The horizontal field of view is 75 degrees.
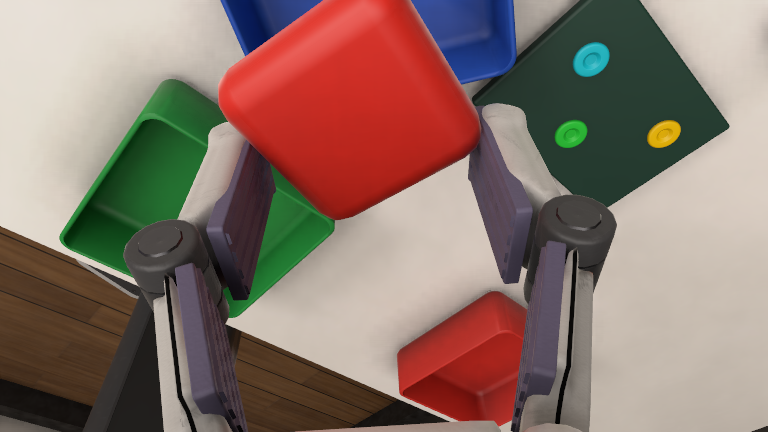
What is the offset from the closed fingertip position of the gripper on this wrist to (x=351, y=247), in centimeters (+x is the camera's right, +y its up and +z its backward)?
(-2.2, -3.7, -26.0)

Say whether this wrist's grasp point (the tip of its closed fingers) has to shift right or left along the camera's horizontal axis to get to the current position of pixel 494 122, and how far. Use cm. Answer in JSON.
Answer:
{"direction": "right", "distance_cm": 3.2}

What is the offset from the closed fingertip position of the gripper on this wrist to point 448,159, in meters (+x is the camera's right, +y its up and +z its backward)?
(0.020, 0.003, 0.008)

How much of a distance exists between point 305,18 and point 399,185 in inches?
1.86

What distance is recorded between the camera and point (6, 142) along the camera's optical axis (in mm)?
321

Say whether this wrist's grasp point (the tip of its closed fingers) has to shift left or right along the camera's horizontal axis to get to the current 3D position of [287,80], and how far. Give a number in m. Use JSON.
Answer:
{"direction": "left", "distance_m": 0.018}

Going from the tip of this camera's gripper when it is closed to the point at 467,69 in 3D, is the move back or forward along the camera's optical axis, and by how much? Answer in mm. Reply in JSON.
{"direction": "forward", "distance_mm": 127}

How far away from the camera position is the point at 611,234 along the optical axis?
9.7 centimetres

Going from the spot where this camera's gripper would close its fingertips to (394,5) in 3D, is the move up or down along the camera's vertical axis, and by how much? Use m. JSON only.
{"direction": "up", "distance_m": 0.032}

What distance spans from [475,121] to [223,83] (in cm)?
6.1

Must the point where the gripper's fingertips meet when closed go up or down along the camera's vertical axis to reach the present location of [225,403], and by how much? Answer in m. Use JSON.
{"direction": "down", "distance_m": 0.042}

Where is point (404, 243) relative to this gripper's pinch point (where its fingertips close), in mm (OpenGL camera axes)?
(20, -33, -260)

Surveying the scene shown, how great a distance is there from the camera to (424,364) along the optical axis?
0.450 m

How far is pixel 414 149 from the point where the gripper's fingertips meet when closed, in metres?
0.017

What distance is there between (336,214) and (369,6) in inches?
2.23

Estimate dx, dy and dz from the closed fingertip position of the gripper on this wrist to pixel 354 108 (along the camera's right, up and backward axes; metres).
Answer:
(-0.003, 0.013, 0.020)

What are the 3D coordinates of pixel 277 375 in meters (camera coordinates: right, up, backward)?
(-0.413, -0.619, -1.942)

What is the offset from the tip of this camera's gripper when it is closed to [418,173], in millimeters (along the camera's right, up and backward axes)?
(13, -1, 6)

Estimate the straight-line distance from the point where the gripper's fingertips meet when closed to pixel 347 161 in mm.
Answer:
12

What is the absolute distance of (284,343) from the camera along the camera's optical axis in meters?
0.478
